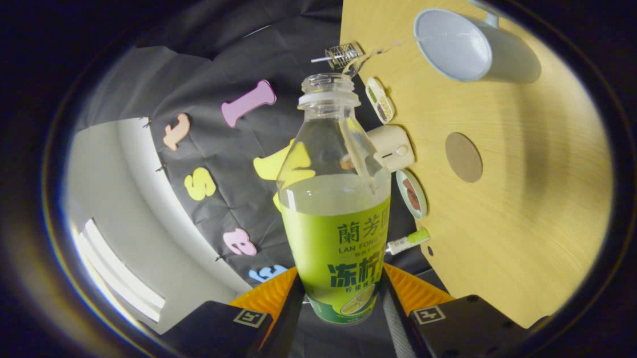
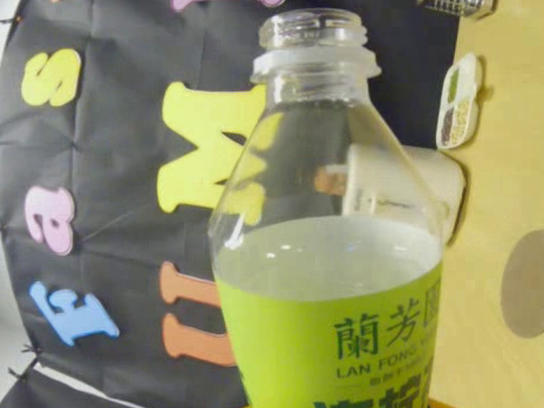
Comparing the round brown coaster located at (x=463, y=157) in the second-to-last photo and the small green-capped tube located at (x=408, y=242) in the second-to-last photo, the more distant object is the small green-capped tube.
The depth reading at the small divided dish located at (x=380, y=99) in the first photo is 21.4 in.
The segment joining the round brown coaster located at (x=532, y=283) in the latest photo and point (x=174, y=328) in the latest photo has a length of 37.7 in.
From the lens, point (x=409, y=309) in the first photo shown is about 2.4 in away.
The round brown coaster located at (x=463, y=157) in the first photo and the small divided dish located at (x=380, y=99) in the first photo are 15.0 in apart.
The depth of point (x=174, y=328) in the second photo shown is 39.8 in.
